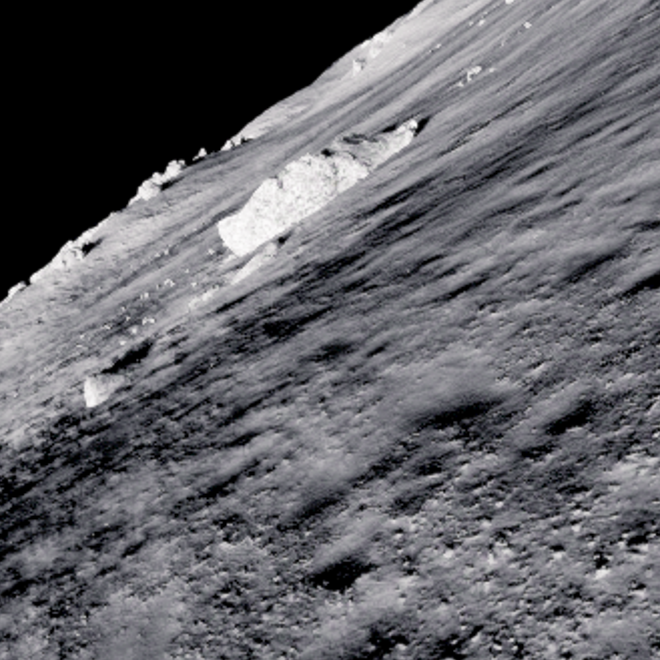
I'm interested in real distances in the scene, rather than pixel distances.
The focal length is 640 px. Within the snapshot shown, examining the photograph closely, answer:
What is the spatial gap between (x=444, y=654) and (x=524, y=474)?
1.53 meters

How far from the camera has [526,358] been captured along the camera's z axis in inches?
264

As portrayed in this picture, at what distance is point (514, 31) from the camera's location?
37.0 m

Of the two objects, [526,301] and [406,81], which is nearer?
[526,301]

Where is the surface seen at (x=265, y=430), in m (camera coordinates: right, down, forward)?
(-0.92, 1.37, 9.30)

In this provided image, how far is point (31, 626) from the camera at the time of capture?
27.5ft

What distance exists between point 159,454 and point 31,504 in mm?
4262

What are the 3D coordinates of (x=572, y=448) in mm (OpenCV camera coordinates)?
(1869, 882, 5123)

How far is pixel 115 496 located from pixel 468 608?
7670 millimetres

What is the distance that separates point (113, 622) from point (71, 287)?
75.1 metres

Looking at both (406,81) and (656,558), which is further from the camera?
(406,81)

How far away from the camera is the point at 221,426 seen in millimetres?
10571

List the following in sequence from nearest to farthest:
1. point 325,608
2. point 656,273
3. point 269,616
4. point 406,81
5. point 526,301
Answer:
point 325,608 < point 269,616 < point 656,273 < point 526,301 < point 406,81

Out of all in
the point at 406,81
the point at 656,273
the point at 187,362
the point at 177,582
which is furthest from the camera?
the point at 406,81

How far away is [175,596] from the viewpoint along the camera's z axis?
6921 mm

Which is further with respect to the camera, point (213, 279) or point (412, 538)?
point (213, 279)

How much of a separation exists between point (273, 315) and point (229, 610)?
9.50 meters

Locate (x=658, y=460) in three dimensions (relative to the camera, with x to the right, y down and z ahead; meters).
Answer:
(2.21, 0.85, 4.48)

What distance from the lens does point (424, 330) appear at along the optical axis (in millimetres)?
8917

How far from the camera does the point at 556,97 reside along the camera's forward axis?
16.4 metres

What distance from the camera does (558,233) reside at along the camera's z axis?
29.1ft

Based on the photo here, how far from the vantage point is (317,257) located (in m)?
18.0

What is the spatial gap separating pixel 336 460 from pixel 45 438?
15.6m
